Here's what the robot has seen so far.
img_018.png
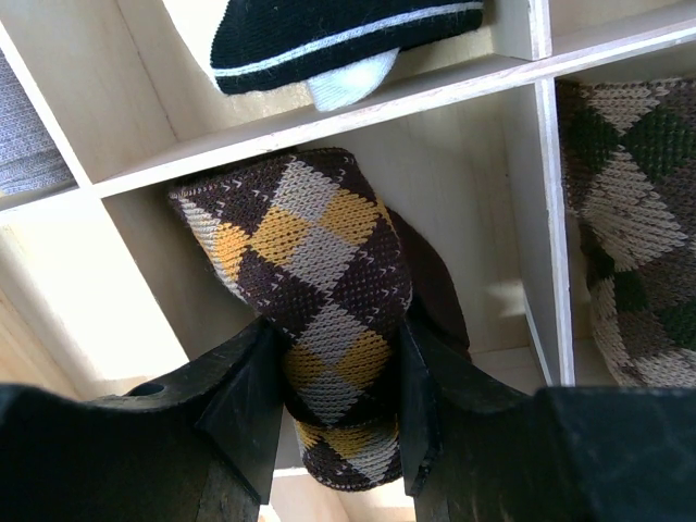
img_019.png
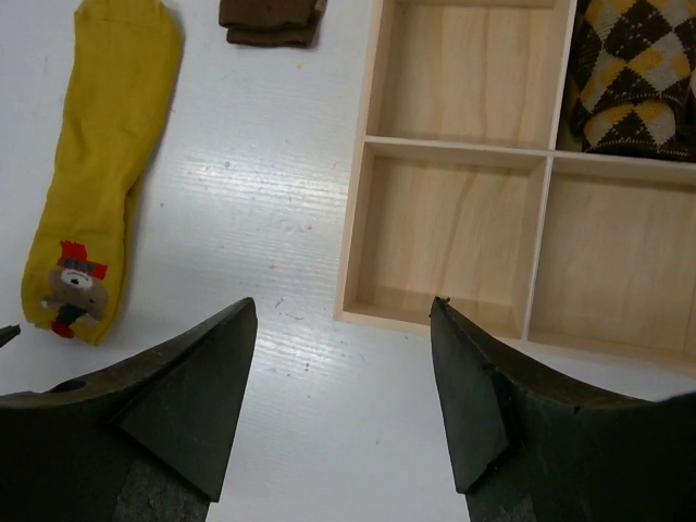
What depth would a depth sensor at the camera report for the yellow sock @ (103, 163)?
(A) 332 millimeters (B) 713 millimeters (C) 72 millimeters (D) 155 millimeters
A

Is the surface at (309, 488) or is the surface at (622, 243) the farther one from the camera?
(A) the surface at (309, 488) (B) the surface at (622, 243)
A

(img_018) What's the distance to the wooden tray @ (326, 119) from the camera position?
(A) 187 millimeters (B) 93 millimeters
B

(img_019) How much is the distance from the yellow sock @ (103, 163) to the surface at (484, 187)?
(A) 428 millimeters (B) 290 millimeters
B

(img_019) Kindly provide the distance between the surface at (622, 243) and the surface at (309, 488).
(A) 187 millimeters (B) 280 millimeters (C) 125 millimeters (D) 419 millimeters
B

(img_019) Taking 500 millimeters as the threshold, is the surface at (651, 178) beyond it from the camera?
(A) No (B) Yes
A

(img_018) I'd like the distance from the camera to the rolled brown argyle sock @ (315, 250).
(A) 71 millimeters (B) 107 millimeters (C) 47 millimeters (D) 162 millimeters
B

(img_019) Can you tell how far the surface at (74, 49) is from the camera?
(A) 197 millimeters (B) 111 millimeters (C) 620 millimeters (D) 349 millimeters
D

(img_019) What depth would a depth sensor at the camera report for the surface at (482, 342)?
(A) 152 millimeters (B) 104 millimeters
B

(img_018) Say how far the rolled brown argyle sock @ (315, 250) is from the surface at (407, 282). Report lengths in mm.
28 millimeters

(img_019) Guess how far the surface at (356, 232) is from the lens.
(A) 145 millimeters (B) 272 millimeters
B

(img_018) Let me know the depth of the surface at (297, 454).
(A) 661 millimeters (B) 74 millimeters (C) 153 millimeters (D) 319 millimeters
C

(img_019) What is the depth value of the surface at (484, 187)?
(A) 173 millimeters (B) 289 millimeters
B

